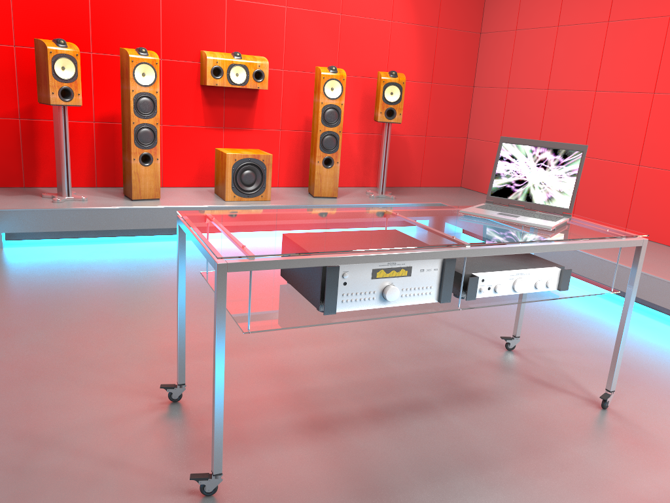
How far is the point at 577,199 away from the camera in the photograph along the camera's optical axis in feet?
15.3

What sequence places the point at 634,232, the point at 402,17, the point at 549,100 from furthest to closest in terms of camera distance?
1. the point at 402,17
2. the point at 549,100
3. the point at 634,232

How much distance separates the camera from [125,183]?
4.23 meters

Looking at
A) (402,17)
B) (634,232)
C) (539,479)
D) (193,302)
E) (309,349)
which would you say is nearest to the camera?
(539,479)

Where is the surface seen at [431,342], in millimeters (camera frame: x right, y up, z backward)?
(453, -429, -2725)

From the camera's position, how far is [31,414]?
192 cm

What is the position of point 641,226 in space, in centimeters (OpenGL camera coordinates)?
(219, 18, -415)

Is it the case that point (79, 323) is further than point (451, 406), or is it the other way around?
point (79, 323)

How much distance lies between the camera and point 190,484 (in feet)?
5.39

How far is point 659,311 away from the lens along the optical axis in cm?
340

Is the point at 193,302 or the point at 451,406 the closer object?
the point at 451,406

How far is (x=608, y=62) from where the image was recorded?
4.34 metres

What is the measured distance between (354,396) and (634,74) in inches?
133

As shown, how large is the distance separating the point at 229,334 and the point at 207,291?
585 millimetres

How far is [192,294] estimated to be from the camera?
3.12 meters

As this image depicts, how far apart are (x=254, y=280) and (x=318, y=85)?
3044mm

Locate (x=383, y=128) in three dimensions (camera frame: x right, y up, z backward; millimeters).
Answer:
(415, 1044, -4940)

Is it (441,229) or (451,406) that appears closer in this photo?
(441,229)

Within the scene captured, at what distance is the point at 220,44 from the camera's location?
464 cm

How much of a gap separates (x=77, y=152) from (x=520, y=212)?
352cm

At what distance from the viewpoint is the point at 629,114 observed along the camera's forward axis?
420cm

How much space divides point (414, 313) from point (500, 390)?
81 centimetres

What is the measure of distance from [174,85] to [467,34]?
282cm
